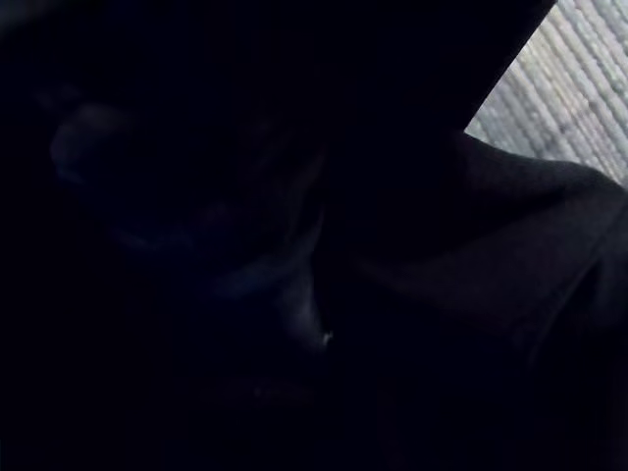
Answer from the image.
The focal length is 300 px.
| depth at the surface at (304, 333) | 69 millimeters |
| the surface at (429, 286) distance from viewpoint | 88 millimeters |
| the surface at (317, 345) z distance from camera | 74 millimeters |
